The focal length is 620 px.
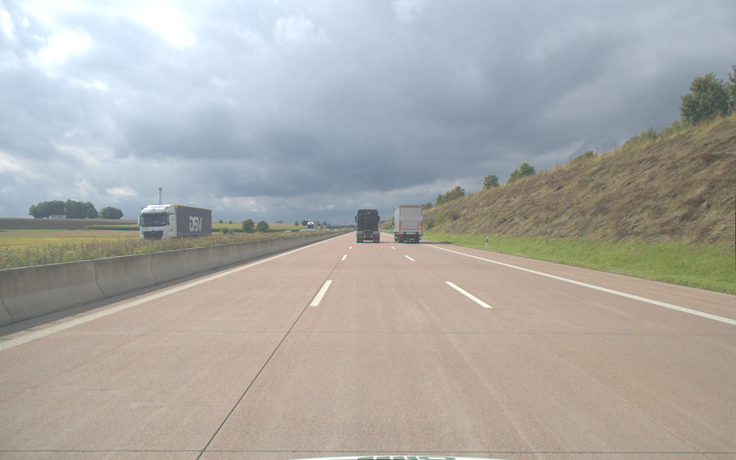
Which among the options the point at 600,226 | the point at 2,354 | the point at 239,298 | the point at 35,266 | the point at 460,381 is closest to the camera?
the point at 460,381

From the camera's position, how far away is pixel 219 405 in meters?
5.34

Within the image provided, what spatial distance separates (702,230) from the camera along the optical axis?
90.7ft

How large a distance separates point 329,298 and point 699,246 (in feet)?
64.0

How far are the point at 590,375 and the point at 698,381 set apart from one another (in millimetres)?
1076

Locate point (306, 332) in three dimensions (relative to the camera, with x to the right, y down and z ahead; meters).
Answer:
(-0.99, 1.49, 9.15)

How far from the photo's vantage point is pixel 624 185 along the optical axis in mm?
47196

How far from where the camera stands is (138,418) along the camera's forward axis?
4.97m

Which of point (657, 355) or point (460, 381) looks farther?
point (657, 355)

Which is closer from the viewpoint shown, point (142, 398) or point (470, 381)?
point (142, 398)

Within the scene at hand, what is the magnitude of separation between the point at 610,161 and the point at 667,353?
186 ft

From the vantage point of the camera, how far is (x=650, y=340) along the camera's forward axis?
858cm

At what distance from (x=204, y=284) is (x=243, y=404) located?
11967 mm

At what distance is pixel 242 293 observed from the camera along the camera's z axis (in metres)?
14.4

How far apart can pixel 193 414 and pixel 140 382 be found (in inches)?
47.9

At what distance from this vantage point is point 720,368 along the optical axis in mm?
6948

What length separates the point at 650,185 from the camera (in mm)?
41315

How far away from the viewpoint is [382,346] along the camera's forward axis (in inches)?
317

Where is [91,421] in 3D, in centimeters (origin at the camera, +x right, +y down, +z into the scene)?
(-224, 147, 490)

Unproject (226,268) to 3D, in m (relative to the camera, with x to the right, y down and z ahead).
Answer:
(-5.63, 1.52, 23.58)

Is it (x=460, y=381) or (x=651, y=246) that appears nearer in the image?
(x=460, y=381)

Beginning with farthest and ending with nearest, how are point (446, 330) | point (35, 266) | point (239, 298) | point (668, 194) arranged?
point (668, 194) > point (239, 298) > point (35, 266) > point (446, 330)

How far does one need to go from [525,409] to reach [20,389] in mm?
4699
